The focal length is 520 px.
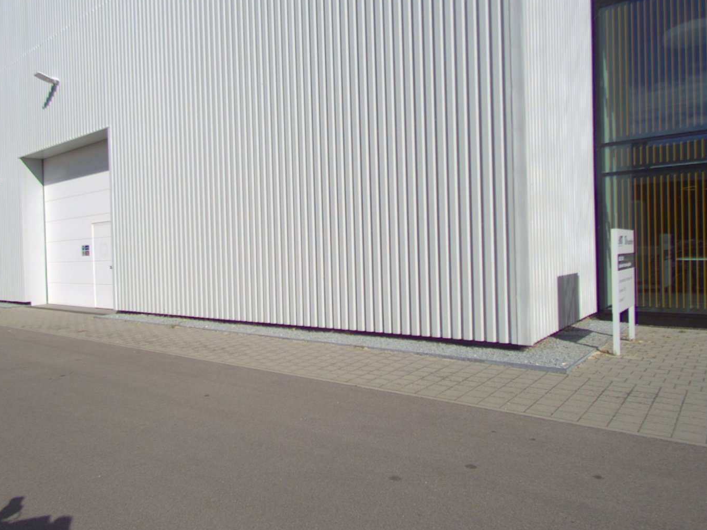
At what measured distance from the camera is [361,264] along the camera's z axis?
785cm

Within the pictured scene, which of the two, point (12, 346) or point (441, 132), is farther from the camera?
point (12, 346)

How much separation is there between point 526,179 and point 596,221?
3729 mm

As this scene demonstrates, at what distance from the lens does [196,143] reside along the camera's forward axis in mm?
9823

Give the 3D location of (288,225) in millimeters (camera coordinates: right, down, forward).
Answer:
(-1077, -639, 8590)

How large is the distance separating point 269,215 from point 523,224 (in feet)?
13.6

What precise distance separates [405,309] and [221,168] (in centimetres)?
433

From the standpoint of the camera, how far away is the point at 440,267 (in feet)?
23.4

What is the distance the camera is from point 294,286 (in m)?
8.55

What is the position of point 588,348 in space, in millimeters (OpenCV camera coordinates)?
(2882, 1003, 6930)

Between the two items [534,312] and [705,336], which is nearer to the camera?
[534,312]

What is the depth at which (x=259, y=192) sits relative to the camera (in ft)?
29.3

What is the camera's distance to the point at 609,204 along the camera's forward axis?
9.55m

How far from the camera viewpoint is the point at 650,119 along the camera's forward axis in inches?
363

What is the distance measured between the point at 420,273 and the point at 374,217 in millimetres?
1069

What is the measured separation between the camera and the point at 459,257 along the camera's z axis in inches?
275

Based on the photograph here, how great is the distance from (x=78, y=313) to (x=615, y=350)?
11.8 meters

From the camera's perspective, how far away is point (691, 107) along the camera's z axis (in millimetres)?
8918

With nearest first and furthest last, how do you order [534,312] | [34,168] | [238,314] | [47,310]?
[534,312]
[238,314]
[47,310]
[34,168]

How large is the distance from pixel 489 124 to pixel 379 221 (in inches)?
75.8

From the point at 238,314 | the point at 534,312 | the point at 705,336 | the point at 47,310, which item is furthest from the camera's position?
the point at 47,310

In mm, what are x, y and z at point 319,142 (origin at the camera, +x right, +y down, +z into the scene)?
(-539, -1866, 8151)

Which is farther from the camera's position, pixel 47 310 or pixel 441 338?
pixel 47 310
